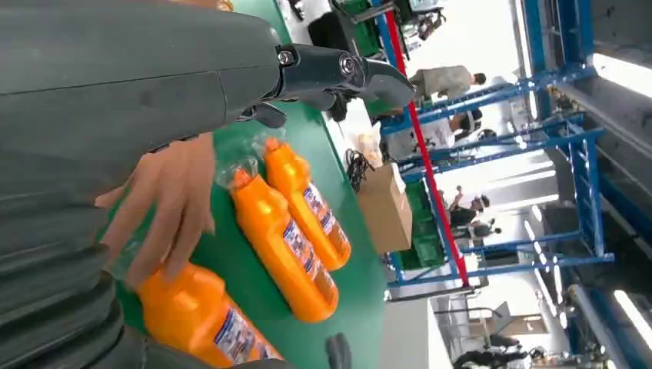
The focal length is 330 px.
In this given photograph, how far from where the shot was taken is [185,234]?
285 millimetres

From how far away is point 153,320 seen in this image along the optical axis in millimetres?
268

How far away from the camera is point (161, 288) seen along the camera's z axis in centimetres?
27.0

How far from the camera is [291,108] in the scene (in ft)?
2.231

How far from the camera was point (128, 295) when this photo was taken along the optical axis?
0.945 feet

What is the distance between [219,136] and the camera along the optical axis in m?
0.456

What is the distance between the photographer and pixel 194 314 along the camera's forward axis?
0.892 ft

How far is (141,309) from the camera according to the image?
0.295m

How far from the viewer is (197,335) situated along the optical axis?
0.270 m

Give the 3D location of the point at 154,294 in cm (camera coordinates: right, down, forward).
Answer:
(-14.6, 8.9, 26.9)
